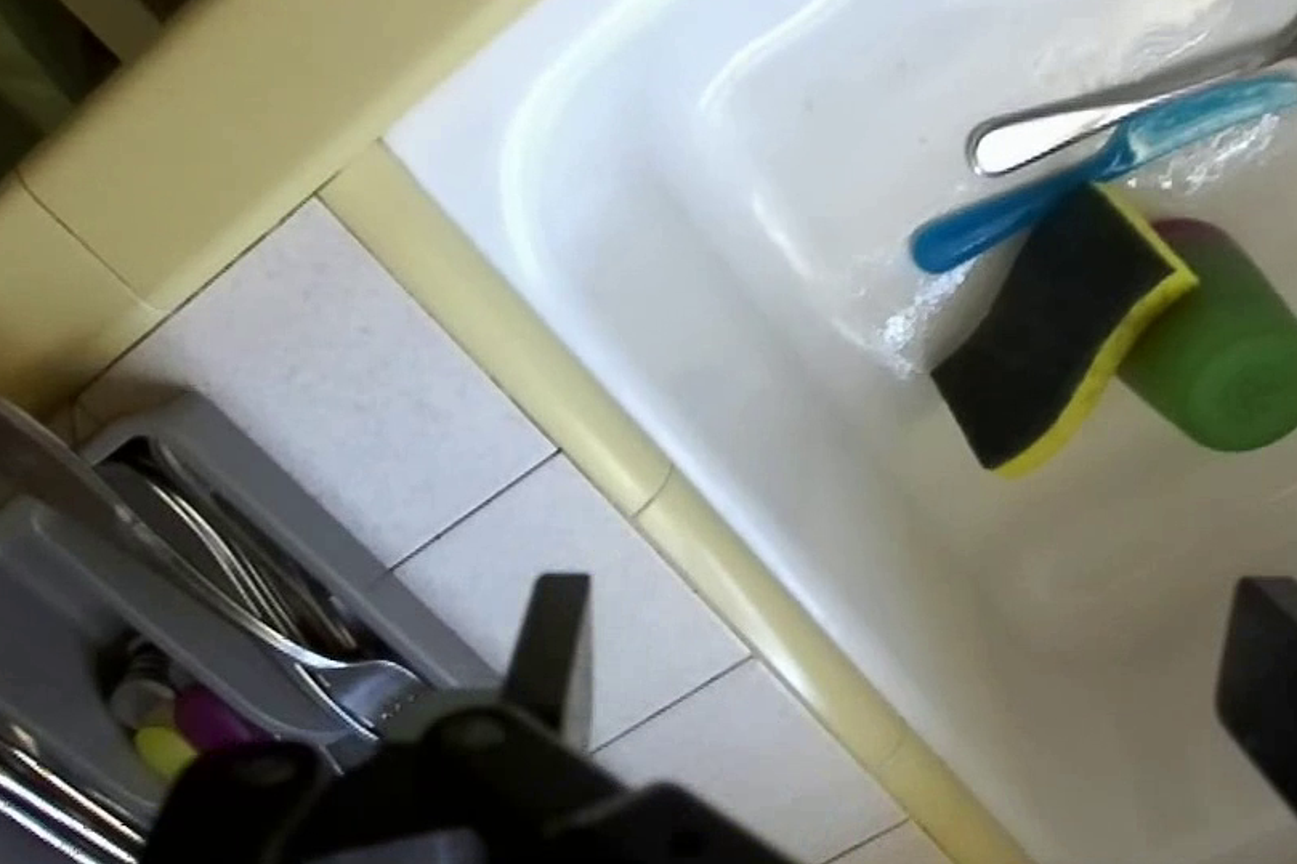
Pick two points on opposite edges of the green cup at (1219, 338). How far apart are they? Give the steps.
True size ≈ 6.6 cm
Endpoints: (1154, 409), (1270, 283)
Size in the image = √((1270 − 1154)² + (409 − 283)²) = 171 px
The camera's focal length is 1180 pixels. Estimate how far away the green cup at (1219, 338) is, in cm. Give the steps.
Distance = focal length × true size / size in the image = 1180 × 6.6 / 171 = 45.5 cm
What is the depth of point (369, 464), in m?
0.384
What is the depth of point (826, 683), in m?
0.446
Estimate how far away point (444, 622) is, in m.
0.417
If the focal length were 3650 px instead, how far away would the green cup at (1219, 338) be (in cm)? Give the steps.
Distance = focal length × true size / size in the image = 3650 × 6.6 / 171 = 140.9 cm
